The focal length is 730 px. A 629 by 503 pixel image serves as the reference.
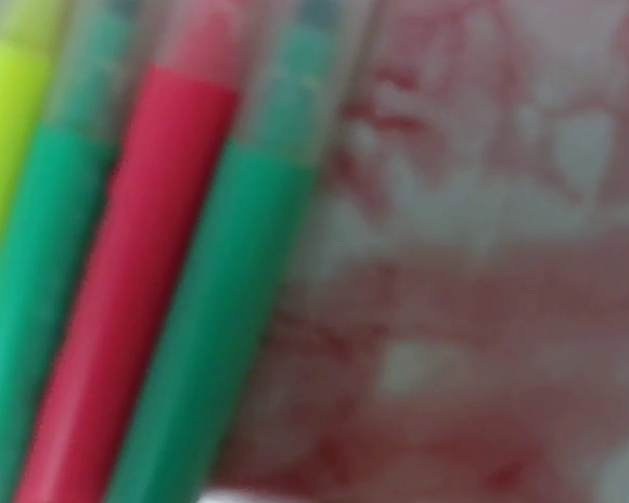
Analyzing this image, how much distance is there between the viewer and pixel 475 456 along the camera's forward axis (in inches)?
4.71

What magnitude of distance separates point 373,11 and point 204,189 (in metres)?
0.040

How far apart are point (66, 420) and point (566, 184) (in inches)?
3.52

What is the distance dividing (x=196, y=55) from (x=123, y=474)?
68mm

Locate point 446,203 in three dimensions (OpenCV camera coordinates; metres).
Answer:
(0.021, -0.007, 0.115)

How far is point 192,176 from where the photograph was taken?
10.8 centimetres

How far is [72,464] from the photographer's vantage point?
0.112 m

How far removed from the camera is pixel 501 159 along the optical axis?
11.4 centimetres

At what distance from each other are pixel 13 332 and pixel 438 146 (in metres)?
0.075

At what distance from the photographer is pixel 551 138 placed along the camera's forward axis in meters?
0.113

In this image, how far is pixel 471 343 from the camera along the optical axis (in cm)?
11.7

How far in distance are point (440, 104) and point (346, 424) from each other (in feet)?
0.180

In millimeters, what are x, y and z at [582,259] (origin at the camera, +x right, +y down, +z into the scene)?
(45, 2, 114)

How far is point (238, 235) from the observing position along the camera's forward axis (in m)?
0.106

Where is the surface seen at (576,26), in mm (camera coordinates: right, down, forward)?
(45, -36, 110)

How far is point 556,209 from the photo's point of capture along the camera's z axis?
0.114 metres

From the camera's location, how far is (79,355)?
0.360 ft
